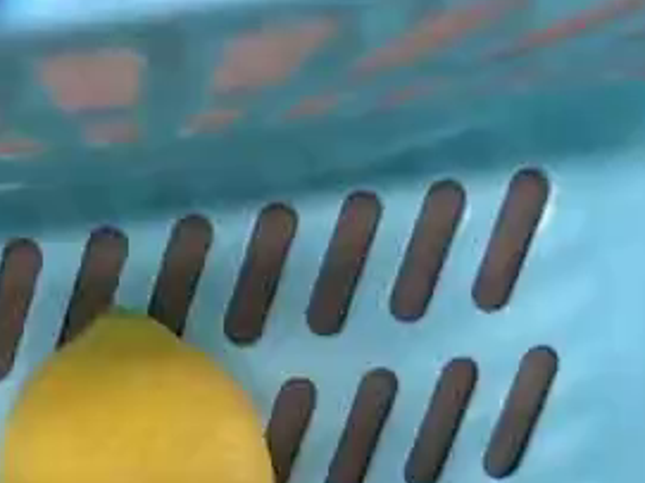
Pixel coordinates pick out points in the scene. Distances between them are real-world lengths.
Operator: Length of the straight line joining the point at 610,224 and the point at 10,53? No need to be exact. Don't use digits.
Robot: twenty centimetres
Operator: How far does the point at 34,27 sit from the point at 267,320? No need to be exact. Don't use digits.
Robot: eighteen centimetres
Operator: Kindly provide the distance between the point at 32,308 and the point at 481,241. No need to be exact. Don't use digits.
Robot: twelve centimetres
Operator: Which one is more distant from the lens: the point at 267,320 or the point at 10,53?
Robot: the point at 267,320
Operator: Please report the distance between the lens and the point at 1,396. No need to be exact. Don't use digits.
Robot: twenty-three centimetres
